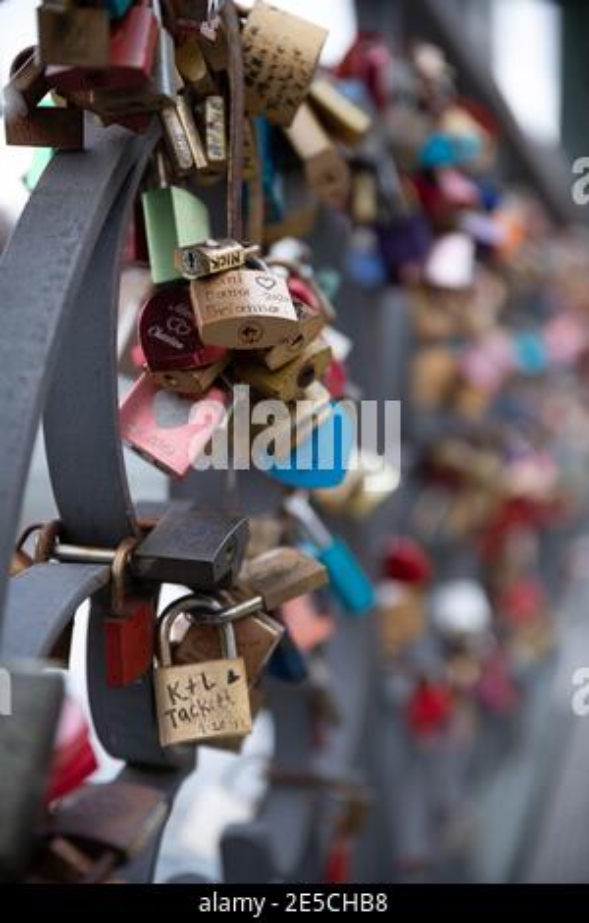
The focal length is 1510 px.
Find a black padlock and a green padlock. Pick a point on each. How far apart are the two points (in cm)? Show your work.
Black padlock: at (193, 548), depth ≈ 61.4 cm
Green padlock: at (171, 224), depth ≈ 62.7 cm
Difference across the image ≈ 13.4 cm
Depth difference = 62.7 - 61.4 = 1.3 cm
Straight-line distance = √(difference across the image² + depth difference²) = √(13.4² + 1.3²) = 13.5 cm
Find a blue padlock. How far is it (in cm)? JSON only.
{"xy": [334, 558], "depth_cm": 79.2}
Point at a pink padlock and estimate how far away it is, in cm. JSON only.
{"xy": [171, 425], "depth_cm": 63.1}
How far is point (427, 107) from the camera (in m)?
1.03
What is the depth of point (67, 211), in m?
0.58
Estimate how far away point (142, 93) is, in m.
0.57
